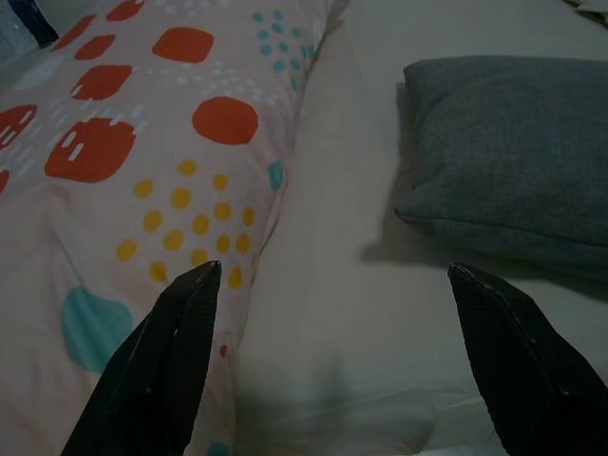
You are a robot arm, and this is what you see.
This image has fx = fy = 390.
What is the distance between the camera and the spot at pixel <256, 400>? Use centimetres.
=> Estimated at 33 cm.
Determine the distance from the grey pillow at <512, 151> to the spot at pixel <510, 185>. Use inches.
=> approx 1 in
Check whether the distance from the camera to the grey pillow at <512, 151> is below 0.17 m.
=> No.
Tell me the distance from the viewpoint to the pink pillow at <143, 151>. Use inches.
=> Roughly 12 in from the viewpoint.
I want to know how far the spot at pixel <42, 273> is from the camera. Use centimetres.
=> The camera is 27 cm from the spot at pixel <42, 273>.
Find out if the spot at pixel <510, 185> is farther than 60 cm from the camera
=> No.
